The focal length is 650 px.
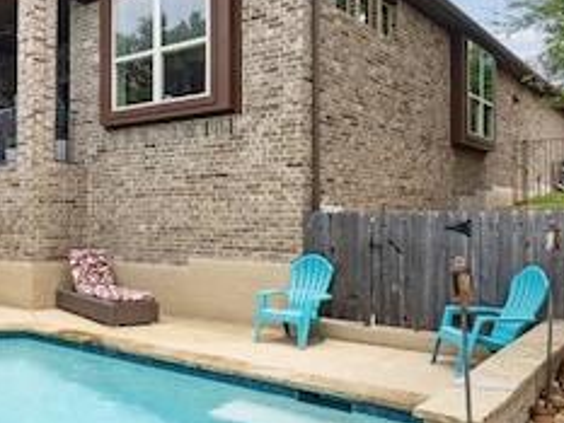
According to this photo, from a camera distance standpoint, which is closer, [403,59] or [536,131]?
[403,59]

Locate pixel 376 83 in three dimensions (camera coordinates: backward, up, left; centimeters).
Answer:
(-1119, 209, -139)

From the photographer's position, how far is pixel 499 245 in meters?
8.26

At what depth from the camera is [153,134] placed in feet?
33.2

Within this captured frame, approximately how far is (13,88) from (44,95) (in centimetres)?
526

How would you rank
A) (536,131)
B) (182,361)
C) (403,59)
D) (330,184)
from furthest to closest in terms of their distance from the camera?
(536,131), (403,59), (330,184), (182,361)

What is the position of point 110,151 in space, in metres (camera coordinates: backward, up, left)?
(-10.56, 1.02, 2.91)

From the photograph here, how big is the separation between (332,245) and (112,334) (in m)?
3.15

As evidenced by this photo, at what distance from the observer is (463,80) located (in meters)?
14.7

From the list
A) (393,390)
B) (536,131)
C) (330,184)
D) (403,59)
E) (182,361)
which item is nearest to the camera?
(393,390)

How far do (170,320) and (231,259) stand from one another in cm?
130

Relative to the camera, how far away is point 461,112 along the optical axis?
48.0 feet

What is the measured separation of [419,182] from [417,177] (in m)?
0.15

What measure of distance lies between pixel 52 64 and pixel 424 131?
705 cm

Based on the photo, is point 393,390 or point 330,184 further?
point 330,184

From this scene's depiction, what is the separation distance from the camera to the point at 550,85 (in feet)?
60.1

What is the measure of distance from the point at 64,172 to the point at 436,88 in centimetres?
754

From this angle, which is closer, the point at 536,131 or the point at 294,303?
the point at 294,303

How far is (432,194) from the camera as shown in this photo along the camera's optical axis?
13.5 m

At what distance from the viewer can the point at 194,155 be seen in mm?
9780

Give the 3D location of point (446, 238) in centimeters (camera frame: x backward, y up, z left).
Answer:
(-855, -32, -187)

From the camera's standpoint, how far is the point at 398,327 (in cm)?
865

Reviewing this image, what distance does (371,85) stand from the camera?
36.1 ft
